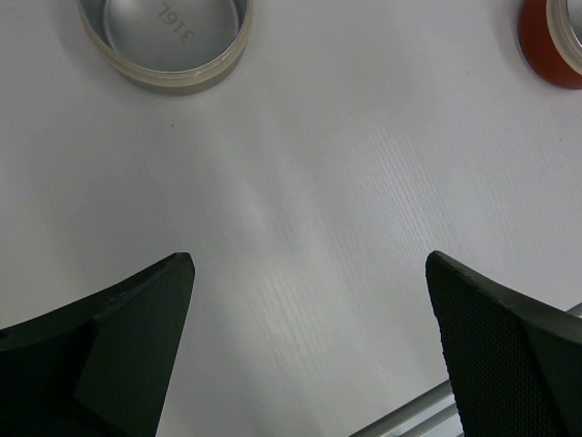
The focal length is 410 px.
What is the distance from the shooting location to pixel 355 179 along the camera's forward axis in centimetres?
34.3

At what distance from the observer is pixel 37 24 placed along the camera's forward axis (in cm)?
29.9

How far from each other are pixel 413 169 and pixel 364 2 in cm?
14.9

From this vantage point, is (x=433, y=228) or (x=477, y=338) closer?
(x=477, y=338)

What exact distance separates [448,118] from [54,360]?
356 mm

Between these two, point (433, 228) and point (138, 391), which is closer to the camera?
point (138, 391)

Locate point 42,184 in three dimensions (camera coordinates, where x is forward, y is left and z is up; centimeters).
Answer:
(30.3, 18.5, 2.5)

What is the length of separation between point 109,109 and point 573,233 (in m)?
0.429

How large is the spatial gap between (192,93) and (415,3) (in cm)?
21.0

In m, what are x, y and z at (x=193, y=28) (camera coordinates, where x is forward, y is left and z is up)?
(0.313, 0.076, 0.148)

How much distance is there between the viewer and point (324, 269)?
0.341 m

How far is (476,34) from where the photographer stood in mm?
357

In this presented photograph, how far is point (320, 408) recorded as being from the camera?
0.344m

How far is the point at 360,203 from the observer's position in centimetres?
34.4

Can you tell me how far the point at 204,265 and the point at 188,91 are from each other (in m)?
0.135

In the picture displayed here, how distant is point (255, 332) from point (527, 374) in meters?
0.272

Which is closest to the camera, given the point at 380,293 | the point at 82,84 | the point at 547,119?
the point at 82,84

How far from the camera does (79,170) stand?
0.307 meters

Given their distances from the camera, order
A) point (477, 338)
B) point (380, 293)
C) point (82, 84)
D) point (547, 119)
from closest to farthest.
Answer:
point (477, 338), point (82, 84), point (380, 293), point (547, 119)

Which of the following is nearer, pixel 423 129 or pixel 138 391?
pixel 138 391

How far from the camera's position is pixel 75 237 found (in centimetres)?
30.8

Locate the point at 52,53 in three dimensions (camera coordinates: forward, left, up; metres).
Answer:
(0.301, 0.177, 0.123)

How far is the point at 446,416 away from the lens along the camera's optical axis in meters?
0.363
